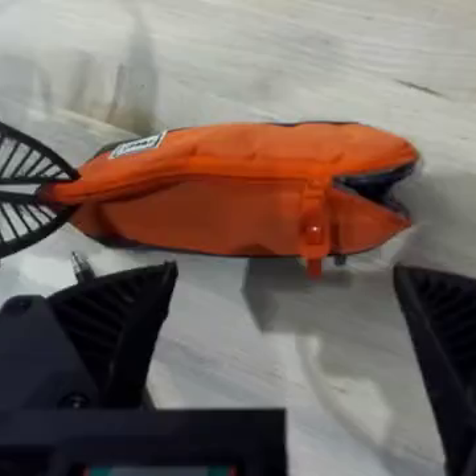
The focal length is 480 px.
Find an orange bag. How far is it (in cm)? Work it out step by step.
Position in the image: (228, 189)
Edge pixels: (49, 198), (392, 198)
Size in pixels = 392 − 49 = 343 px
True size ≈ 19.7 cm
Distance from the camera = focal length × true size / size in pixels = 480 × 19.7 / 343 = 27.6 cm
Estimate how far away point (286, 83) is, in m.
0.338
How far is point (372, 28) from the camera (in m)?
0.324
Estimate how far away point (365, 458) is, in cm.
33.5
